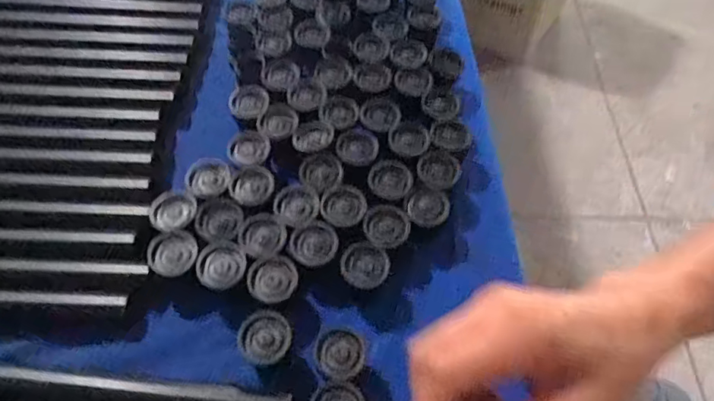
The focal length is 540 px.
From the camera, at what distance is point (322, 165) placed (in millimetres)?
435

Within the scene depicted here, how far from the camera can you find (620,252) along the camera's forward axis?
1224 mm

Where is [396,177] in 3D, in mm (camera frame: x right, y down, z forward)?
(31, -19, 434)

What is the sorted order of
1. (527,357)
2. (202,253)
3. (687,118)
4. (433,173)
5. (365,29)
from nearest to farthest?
1. (527,357)
2. (202,253)
3. (433,173)
4. (365,29)
5. (687,118)

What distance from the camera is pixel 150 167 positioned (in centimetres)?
44.7

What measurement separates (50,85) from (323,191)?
285 mm

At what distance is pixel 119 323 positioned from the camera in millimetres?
386

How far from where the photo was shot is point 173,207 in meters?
0.421

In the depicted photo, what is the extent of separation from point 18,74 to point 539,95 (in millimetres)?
1256

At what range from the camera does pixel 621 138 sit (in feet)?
4.722

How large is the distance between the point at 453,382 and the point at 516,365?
3.1 cm

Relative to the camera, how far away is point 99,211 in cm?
42.3

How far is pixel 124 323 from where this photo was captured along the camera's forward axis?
0.387m

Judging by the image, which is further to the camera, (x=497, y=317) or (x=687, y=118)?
(x=687, y=118)

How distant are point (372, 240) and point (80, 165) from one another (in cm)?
25.2

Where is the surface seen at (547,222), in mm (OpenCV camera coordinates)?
(436, 50, 1238)

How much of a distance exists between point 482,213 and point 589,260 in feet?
2.801

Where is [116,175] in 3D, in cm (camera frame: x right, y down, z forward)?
(-19.5, -2.0, 43.9)

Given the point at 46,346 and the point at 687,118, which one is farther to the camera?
the point at 687,118

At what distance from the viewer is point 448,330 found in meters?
0.268

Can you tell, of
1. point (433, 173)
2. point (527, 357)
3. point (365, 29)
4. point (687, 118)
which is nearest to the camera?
point (527, 357)

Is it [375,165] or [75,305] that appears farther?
[375,165]

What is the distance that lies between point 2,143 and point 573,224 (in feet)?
3.726
